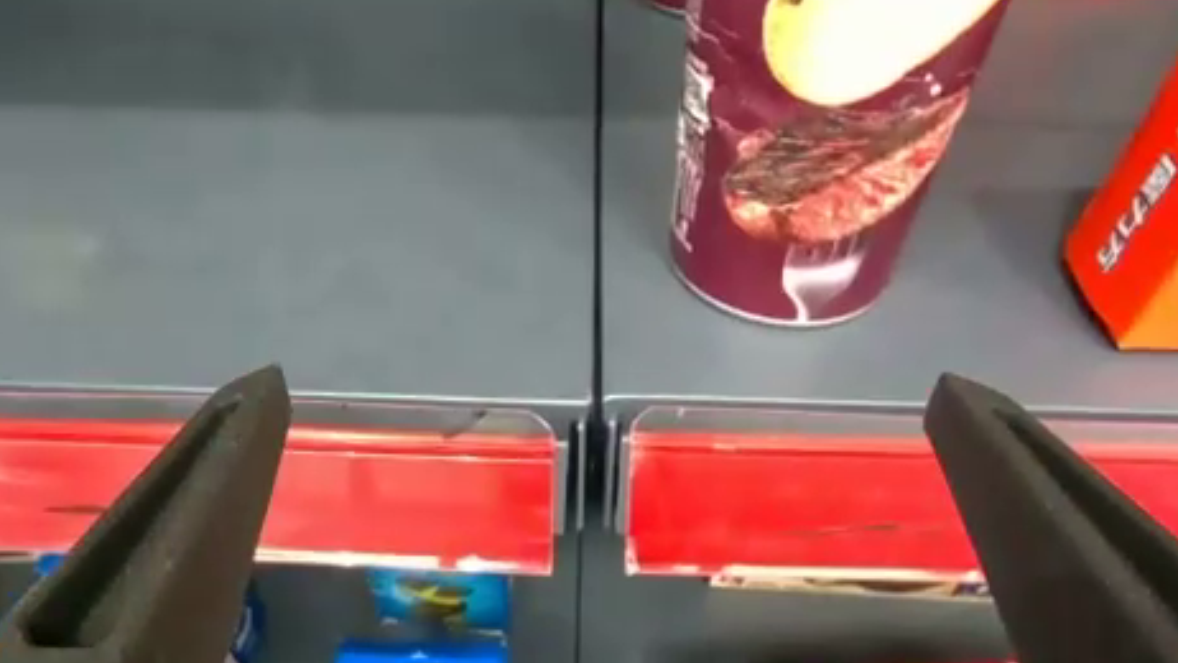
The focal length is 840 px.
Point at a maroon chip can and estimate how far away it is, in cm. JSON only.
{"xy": [840, 49], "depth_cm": 17.5}
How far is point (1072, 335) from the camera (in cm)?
23.1
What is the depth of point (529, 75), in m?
0.316
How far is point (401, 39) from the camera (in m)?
0.332
